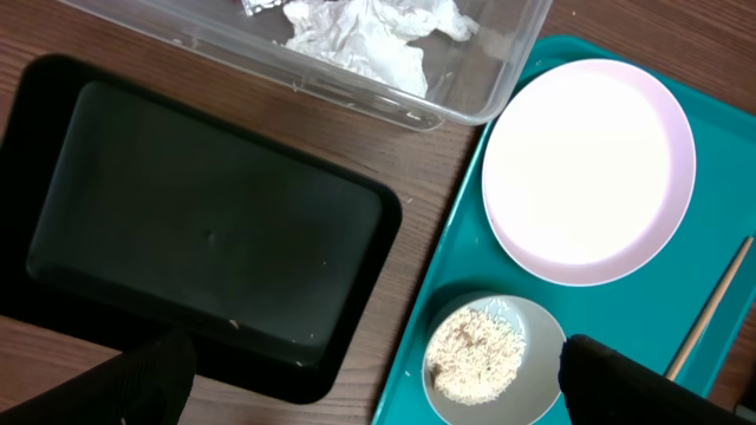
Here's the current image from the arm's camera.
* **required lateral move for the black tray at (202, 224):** Left
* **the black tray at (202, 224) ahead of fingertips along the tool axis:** 20.3 cm
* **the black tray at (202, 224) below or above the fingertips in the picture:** Above
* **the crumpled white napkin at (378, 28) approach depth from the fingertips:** 22.9 cm
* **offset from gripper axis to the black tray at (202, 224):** Left: 14.3 cm, down: 7.2 cm
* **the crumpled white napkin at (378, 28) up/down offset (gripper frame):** Up: 7.1 cm
